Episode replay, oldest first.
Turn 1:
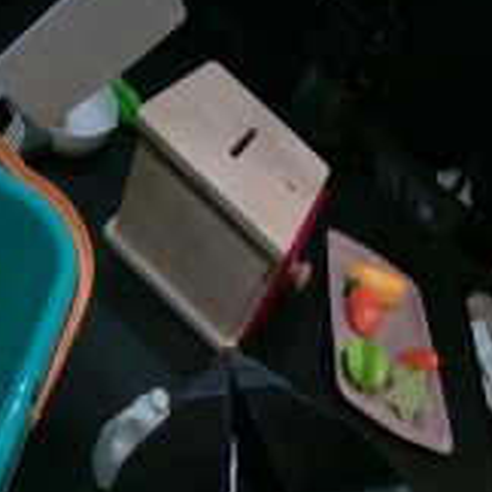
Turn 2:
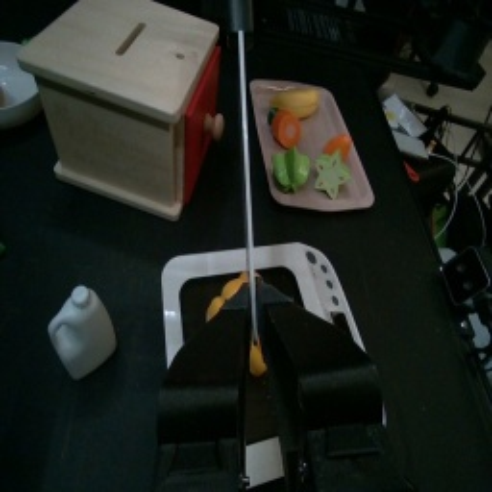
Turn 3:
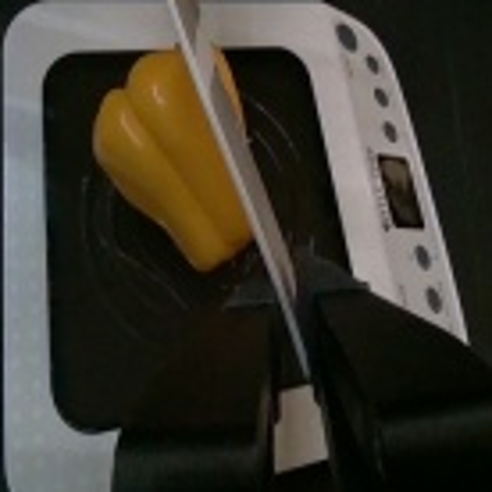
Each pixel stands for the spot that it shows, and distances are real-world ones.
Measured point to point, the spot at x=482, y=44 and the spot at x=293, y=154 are 14.6 centimetres apart.
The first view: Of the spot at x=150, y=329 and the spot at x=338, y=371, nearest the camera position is the spot at x=150, y=329.
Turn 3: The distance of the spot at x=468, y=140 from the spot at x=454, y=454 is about 23.4 centimetres.
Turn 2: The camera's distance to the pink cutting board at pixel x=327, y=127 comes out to 45.8 centimetres.
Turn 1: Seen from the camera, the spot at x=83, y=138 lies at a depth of 44.3 centimetres.
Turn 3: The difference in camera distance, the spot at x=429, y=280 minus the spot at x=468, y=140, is -4.7 centimetres.
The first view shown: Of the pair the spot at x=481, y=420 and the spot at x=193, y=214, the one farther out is the spot at x=481, y=420.
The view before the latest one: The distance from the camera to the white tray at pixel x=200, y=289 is 26.3 centimetres.
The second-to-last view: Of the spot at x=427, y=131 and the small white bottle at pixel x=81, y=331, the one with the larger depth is the spot at x=427, y=131.
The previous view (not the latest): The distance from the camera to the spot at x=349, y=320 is 28.2 centimetres.
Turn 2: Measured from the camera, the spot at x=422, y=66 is 56.9 centimetres away.
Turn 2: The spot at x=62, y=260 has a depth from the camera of 28.7 centimetres.
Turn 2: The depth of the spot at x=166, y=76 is 27.9 centimetres.
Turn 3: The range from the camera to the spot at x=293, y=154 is 23.5 centimetres.
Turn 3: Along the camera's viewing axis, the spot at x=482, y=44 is 30.5 centimetres out.
